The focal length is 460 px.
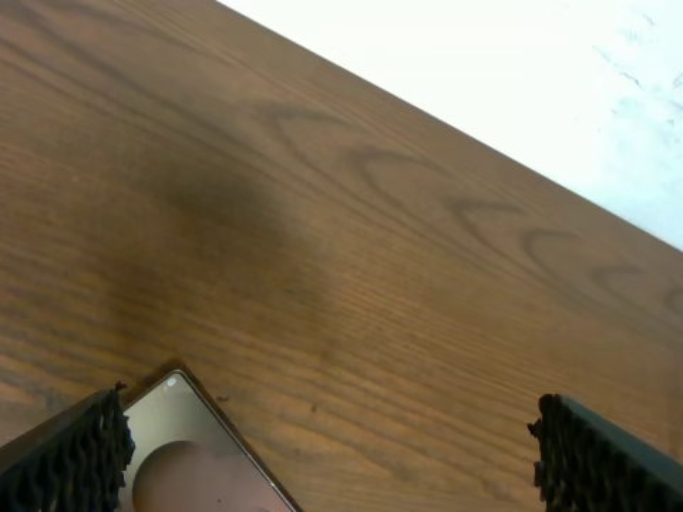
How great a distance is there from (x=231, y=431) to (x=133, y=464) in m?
0.055

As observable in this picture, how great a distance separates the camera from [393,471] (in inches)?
12.71

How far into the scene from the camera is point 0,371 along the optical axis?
0.803ft

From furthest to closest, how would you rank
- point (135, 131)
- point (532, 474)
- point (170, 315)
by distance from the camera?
point (532, 474)
point (135, 131)
point (170, 315)

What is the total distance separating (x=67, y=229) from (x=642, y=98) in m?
0.501

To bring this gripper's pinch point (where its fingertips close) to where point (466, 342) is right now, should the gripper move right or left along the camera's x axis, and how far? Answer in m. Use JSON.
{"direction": "right", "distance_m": 0.107}

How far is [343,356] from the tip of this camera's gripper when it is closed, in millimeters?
247

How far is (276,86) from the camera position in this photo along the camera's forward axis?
409 mm

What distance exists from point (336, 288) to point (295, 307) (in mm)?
39

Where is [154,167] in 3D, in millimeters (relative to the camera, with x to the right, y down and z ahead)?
(-132, -63, 328)

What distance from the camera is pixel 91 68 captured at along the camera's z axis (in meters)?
0.335

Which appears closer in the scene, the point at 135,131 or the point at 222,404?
the point at 222,404

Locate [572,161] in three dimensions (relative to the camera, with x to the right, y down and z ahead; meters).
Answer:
(0.262, -0.107, 0.521)

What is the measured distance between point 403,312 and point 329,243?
8.2cm

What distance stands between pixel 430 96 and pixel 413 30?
7.6cm

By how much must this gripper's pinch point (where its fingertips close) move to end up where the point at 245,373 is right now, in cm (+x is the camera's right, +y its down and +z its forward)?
(-6.3, 4.3, 20.7)

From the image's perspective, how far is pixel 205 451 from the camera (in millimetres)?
267

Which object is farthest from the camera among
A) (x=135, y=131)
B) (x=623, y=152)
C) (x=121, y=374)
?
(x=623, y=152)

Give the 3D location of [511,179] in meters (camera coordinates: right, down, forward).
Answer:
(0.190, -0.085, 0.513)

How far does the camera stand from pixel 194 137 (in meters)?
0.352

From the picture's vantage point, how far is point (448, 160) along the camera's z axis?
18.79 inches

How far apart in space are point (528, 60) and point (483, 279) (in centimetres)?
20.6

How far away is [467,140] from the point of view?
0.503 metres

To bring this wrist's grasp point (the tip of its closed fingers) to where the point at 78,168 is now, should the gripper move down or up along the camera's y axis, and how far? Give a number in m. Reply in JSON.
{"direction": "up", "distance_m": 0.092}

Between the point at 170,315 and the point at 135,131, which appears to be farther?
the point at 135,131

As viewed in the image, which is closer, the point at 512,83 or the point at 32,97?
the point at 32,97

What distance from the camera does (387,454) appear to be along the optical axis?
0.326m
